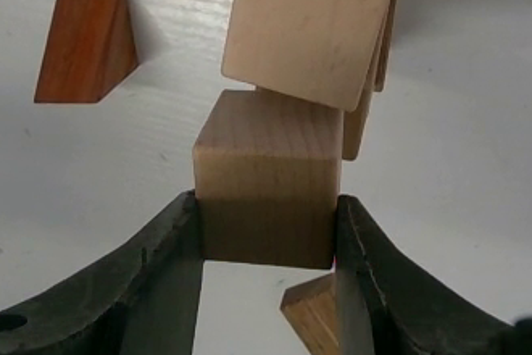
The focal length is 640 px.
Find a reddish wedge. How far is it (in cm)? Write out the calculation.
Location: (87, 41)
Edge pixels: (47, 39), (134, 39)
Size in the image = 134 - 47 = 87 px
True size ≈ 3.6 cm
Depth = focal length · true size / size in the image = 640 · 3.6 / 87 = 26.5 cm
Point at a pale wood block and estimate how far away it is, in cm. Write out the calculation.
Location: (266, 179)
Edge pixels: (194, 171), (338, 183)
Size in the image = √((338 - 194)² + (183 - 171)²) = 144 px
True size ≈ 3.0 cm
Depth = focal length · true size / size in the image = 640 · 3.0 / 144 = 13.3 cm
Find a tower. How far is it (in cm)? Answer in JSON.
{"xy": [311, 13], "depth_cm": 12.3}
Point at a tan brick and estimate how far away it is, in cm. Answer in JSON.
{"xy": [315, 325], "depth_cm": 31.7}
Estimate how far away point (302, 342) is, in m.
0.342
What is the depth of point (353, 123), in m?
0.158
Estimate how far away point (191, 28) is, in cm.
27.5
